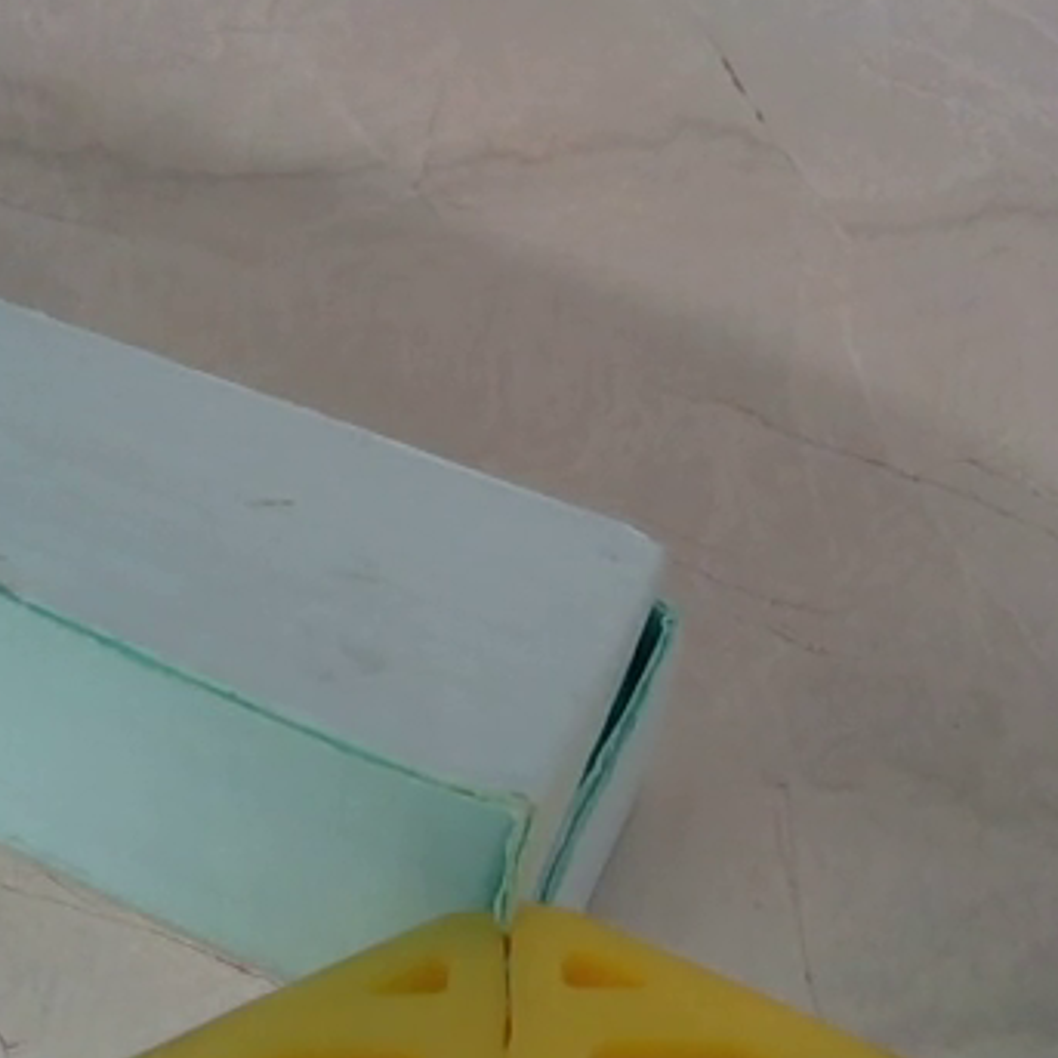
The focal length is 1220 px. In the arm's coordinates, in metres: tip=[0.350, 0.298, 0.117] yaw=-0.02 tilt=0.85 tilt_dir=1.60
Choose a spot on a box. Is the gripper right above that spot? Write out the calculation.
Box: pixel (69, 581)
Spot straight below the gripper: (538, 1003)
Gap right in the picture ≈ -0.035 m
Gap up in the picture ≈ 0.030 m
Picture right, in the arm's axes = (cos(yaw), sin(yaw)) = (cos(-0.02), sin(-0.02)) = (1.000, -0.020)
Picture up, in the arm's axes = (-sin(yaw), cos(yaw)) = (0.020, 1.000)
Move = gap right × picture right + gap up × picture up = -0.035 × (1.000, -0.020) + 0.030 × (0.020, 1.000) = (-0.034, 0.031) m
Target = tip + move = (0.350, 0.298) + (-0.034, 0.031) = (0.316, 0.329) m
Length of the move = √((-0.034)² + 0.031²) = 0.046 m
Lined up (within 0.02 m)? 0.046 ≥ 0.02, so no
